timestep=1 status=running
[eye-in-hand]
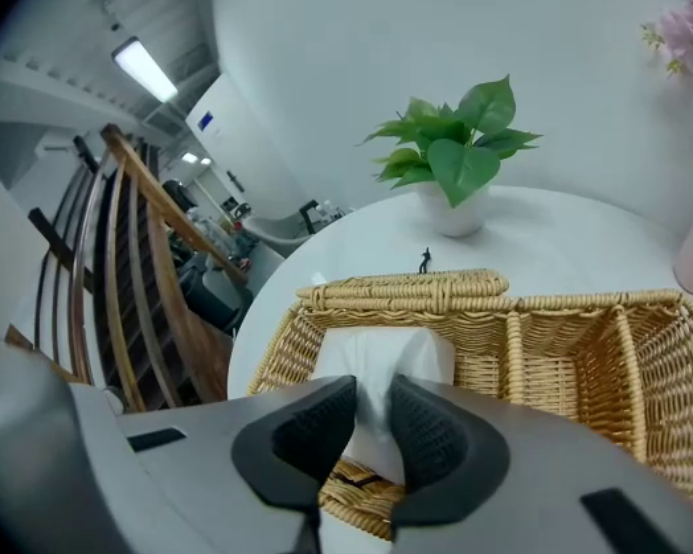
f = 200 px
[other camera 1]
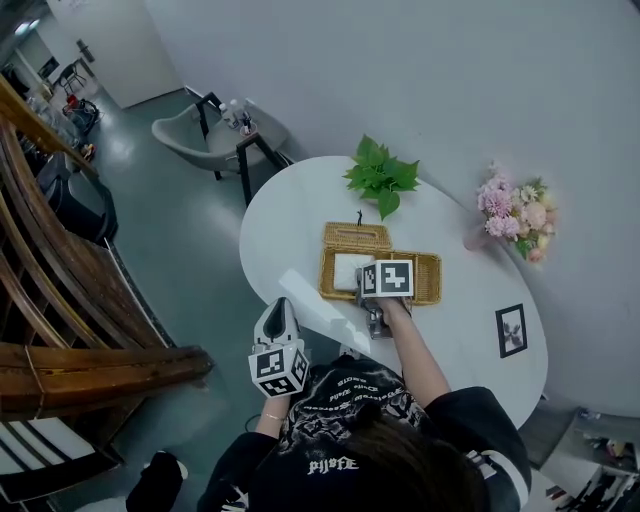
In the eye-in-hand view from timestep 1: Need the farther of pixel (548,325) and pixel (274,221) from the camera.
pixel (274,221)
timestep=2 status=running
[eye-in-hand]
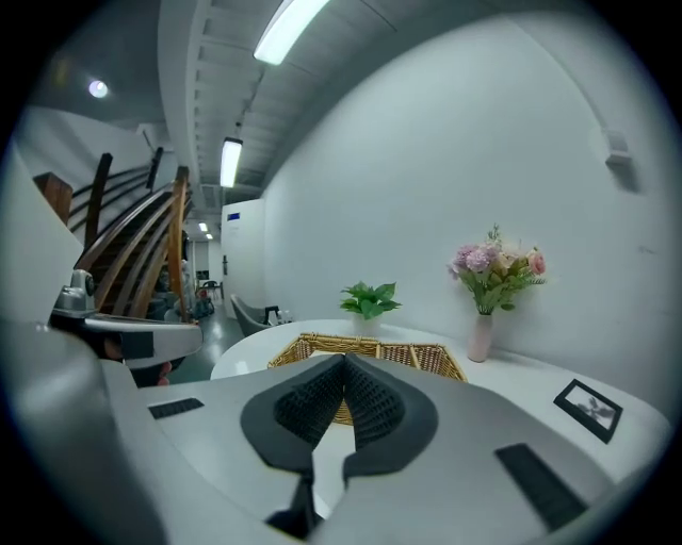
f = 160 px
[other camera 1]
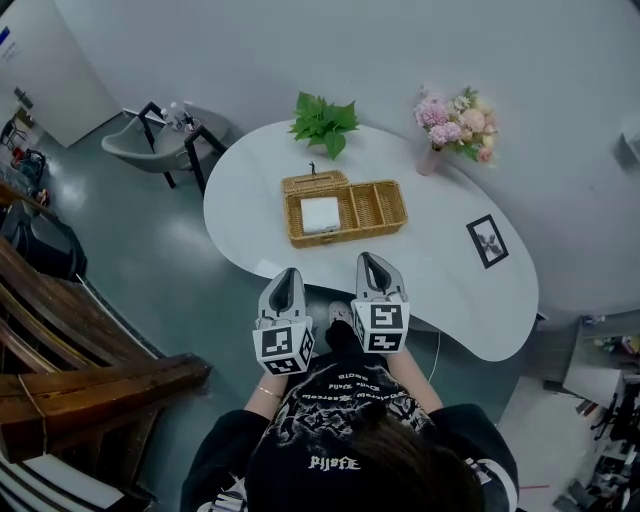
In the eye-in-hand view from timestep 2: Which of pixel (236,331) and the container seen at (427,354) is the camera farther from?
pixel (236,331)
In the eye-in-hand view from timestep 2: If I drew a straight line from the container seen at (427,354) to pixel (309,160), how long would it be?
157.8 centimetres
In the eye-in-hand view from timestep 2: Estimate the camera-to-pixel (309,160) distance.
122.8 centimetres
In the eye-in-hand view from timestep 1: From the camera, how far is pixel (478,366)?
14.8 centimetres
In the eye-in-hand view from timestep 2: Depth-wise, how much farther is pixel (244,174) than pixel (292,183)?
100.0 centimetres
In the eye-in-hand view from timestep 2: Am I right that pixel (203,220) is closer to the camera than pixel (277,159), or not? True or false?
false
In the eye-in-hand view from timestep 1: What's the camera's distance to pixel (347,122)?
65.1 centimetres
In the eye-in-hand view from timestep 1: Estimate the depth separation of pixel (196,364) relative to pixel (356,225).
70.8 centimetres
